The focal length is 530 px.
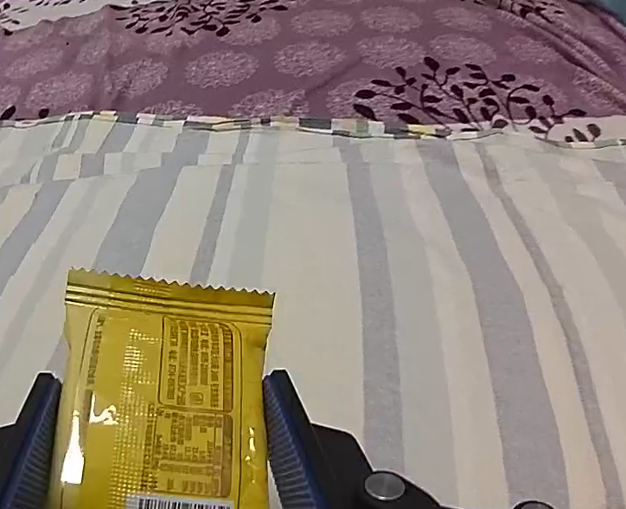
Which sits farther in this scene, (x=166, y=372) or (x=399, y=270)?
(x=399, y=270)

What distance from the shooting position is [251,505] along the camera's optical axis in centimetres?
9.9

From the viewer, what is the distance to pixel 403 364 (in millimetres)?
259

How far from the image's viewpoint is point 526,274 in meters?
0.308

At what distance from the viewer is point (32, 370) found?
9.82 inches

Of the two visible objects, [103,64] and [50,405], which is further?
[103,64]

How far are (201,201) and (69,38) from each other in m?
0.608

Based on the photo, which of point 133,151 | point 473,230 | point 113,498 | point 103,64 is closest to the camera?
point 113,498

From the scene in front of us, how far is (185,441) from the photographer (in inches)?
4.01

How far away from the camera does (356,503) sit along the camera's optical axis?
0.077 metres

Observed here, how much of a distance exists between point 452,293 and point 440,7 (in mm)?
692

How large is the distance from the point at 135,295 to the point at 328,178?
0.939 ft

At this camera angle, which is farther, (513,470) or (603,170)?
(603,170)

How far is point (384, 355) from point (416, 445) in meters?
0.053

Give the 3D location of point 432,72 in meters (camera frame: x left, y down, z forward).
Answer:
(-0.166, -0.230, 0.657)

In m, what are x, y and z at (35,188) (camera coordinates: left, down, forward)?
(0.229, -0.057, 0.399)

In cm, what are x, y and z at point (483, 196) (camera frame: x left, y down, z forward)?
(-12.7, -4.1, 37.6)

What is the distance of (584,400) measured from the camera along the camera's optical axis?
238 millimetres

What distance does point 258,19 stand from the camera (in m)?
0.784

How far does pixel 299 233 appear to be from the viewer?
1.113 feet

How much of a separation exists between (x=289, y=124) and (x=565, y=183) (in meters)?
0.293

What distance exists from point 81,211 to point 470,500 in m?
0.322

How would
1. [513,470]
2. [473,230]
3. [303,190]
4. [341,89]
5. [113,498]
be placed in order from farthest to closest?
[341,89] > [303,190] > [473,230] > [513,470] > [113,498]
